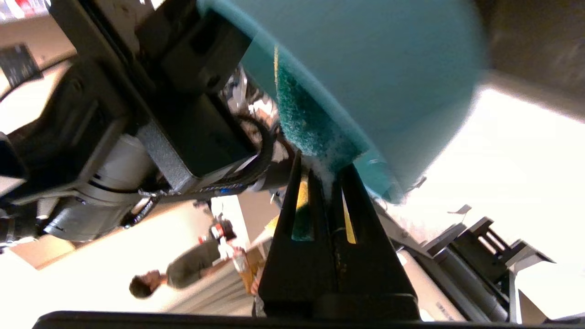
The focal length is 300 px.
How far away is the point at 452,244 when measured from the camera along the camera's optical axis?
1.684 feet

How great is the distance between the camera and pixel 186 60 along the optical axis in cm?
13.2

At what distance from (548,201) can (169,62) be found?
0.758 ft

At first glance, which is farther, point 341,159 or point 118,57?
point 118,57

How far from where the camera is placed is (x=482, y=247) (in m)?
0.66

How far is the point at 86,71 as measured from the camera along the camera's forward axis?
13.0 centimetres

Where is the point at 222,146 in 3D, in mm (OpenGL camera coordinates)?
(-37, 9, -152)

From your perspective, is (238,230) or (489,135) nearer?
(489,135)

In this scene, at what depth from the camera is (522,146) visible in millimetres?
181

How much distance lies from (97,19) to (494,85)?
0.22 m

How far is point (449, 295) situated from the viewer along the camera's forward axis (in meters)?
0.36

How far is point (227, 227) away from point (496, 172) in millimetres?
1987

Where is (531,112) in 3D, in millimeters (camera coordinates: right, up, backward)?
(136, 30, -168)

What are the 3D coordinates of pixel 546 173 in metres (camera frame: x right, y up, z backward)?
(0.152, -0.006, -0.176)

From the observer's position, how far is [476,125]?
208 mm

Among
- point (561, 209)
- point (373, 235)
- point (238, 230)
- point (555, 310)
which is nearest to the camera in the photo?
point (373, 235)

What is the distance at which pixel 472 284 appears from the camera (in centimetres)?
42.5

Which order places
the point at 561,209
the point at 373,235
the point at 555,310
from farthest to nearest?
1. the point at 555,310
2. the point at 561,209
3. the point at 373,235

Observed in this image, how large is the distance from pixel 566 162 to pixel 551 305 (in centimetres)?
87.3

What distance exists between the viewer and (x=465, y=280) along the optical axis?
42.2 cm

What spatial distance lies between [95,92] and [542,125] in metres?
0.23

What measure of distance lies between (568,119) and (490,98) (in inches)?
1.61

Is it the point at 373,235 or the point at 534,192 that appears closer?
the point at 373,235
